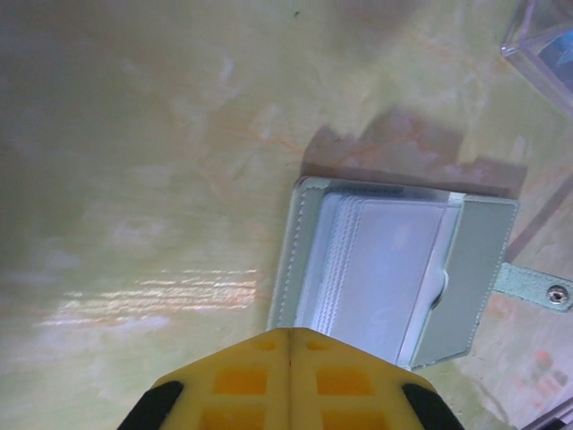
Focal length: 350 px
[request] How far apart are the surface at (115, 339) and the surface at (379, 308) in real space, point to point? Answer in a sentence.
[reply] The distance separating the surface at (115, 339) and the surface at (379, 308) is roughly 103 millimeters.
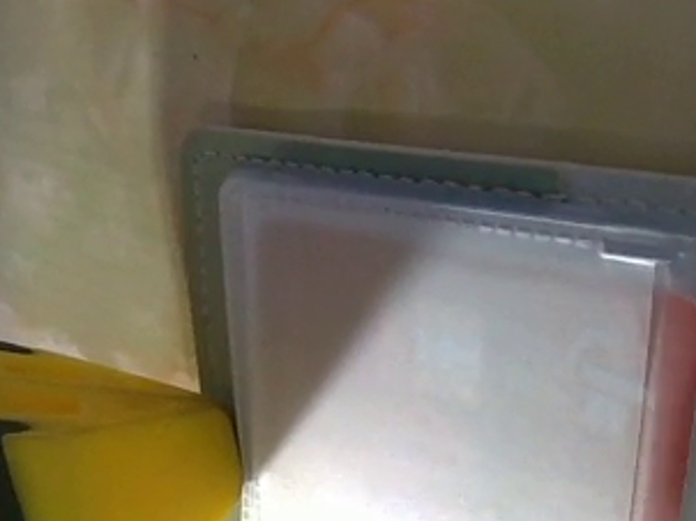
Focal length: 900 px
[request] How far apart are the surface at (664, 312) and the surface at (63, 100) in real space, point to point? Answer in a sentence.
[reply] The distance separating the surface at (664, 312) and the surface at (63, 100) is roughly 108 millimeters.
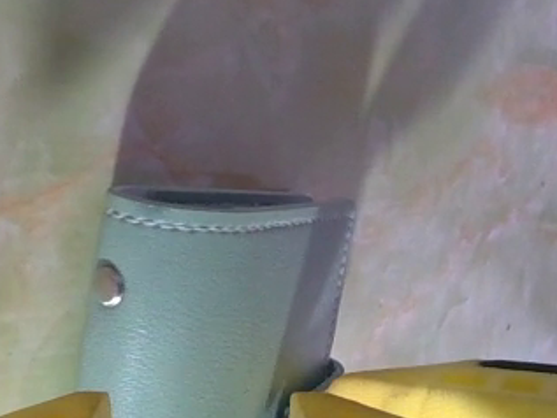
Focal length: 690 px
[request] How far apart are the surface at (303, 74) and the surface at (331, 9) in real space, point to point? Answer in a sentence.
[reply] The distance separating the surface at (303, 74) and the surface at (331, 9) is roughly 19 millimeters.
